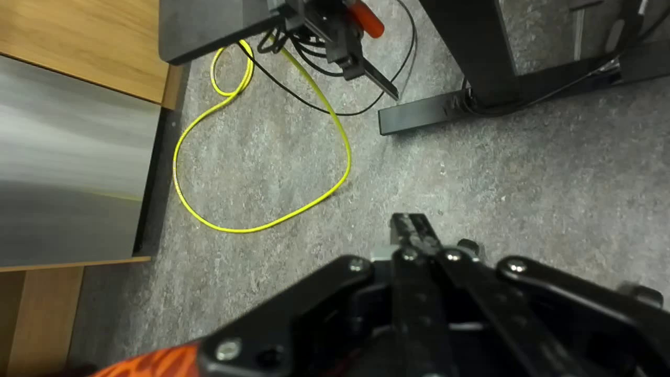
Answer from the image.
Question: How far off is point (x=221, y=312) from point (x=652, y=239)? Measure in centimetres.
Answer: approx. 125.0 cm

Question: How far off is point (x=531, y=131) from point (x=113, y=204)? Measure in centimetres.
Answer: approx. 135.4 cm

Question: How far off is point (x=371, y=89) from point (x=82, y=297)? Measure in centimetres.
Answer: approx. 164.7 cm

Question: Which is the closer of the two, point (x=652, y=239) or point (x=113, y=204)?
Answer: point (x=652, y=239)

Question: Range to point (x=82, y=297)? Measure in centimetres.
Answer: approx. 178.8 cm

Question: Point (x=531, y=131) or point (x=221, y=312): which one is nearer the camera?
Answer: point (x=531, y=131)

